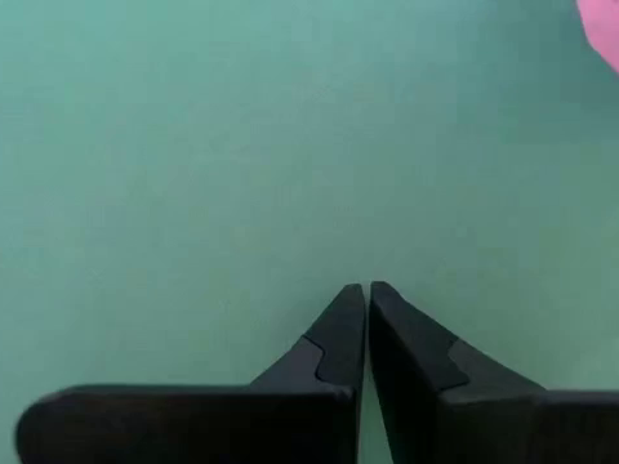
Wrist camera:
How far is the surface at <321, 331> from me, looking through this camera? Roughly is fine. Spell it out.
Eight centimetres
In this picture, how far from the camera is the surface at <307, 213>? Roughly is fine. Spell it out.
Twelve centimetres
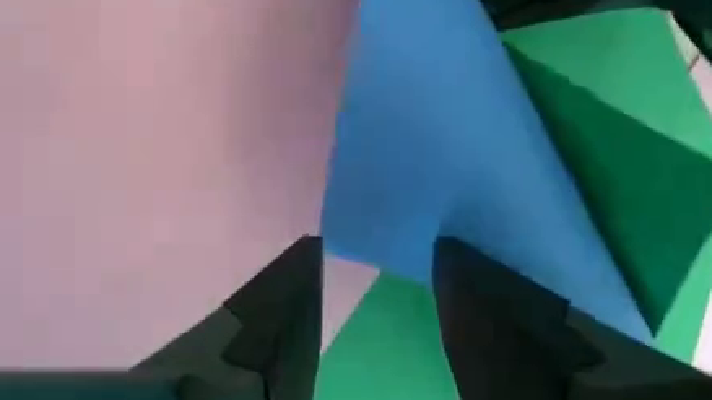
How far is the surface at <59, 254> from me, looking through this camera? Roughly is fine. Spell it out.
Eleven centimetres
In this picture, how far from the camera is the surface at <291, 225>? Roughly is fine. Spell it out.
Fourteen centimetres
